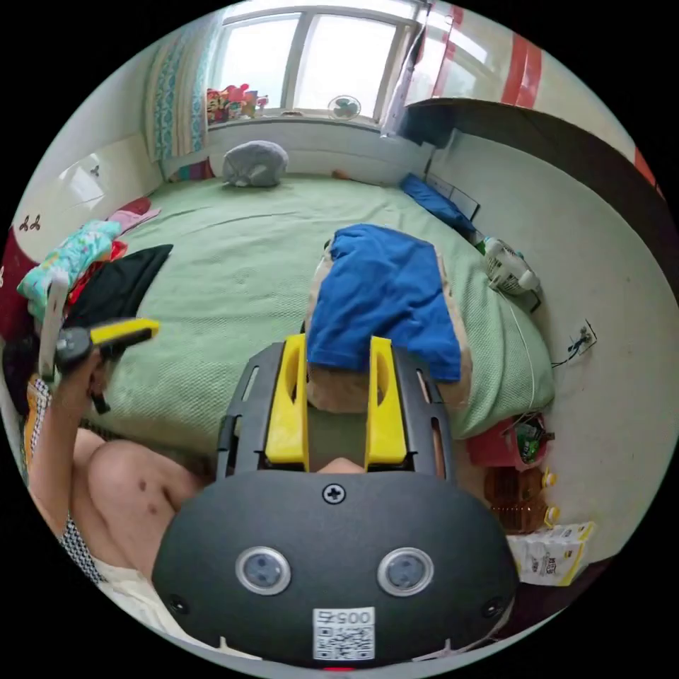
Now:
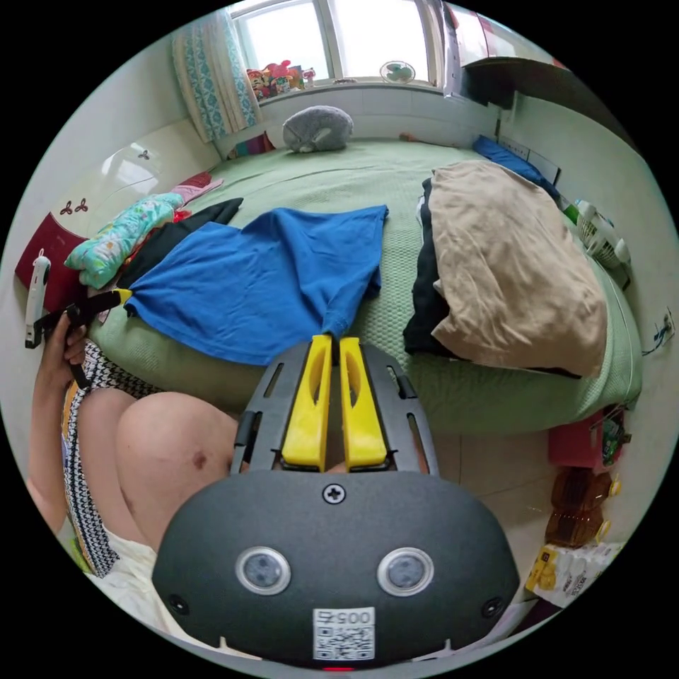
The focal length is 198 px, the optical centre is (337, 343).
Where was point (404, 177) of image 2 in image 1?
[318, 229]
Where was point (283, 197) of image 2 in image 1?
[208, 247]
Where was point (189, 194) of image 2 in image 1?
[128, 222]
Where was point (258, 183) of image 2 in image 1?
[190, 223]
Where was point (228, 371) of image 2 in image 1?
[165, 419]
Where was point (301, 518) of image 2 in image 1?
on the gripper
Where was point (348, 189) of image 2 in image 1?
[265, 244]
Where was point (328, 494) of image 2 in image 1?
on the gripper
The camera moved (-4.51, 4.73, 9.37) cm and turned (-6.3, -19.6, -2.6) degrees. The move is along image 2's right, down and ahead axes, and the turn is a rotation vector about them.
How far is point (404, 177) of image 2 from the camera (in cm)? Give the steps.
Match in image 1: (318, 229)
Lens distortion: too large to triangulate
Depth by eye ≈ 44.4 cm
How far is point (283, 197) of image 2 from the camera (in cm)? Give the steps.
Match in image 1: (208, 247)
Lens distortion: too large to triangulate
Depth by eye ≈ 45.6 cm
